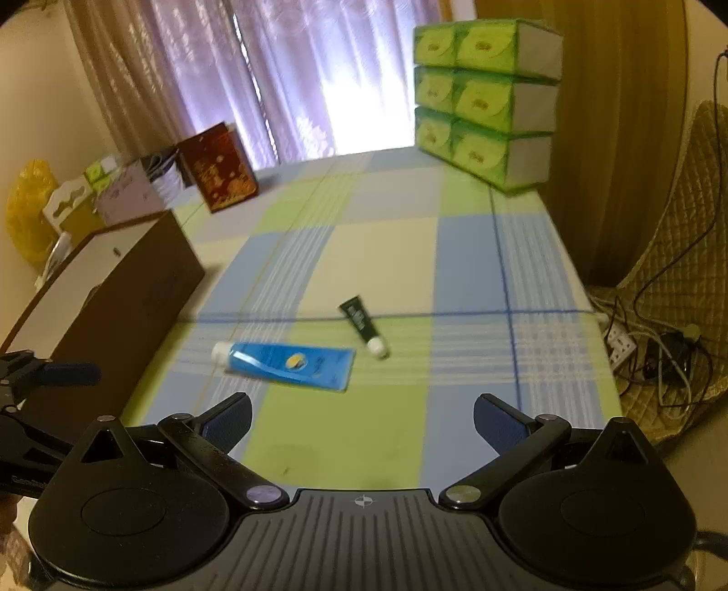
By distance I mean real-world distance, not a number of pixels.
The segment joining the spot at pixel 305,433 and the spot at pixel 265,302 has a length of 17.4 centimetres.
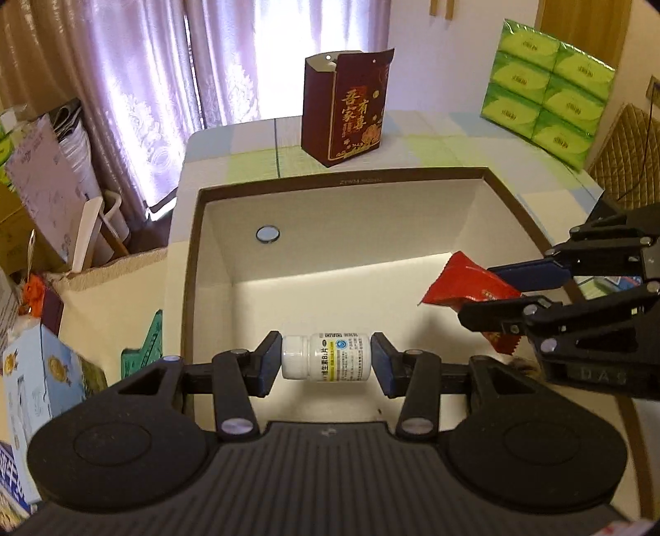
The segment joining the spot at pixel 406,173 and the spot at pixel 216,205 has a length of 14.1 centimetres.
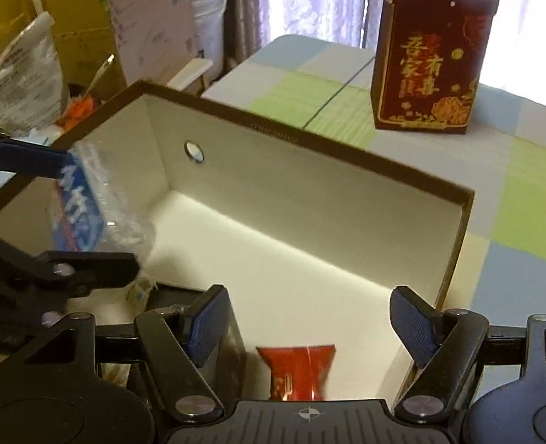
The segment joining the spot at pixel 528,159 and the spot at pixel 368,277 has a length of 23.7 centimetres.
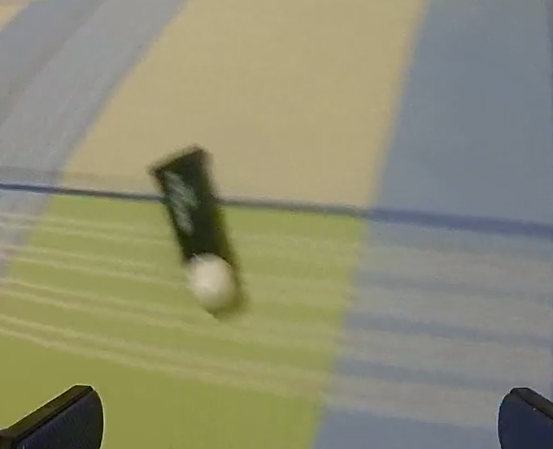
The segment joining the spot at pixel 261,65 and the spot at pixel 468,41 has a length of 10.2 centimetres.
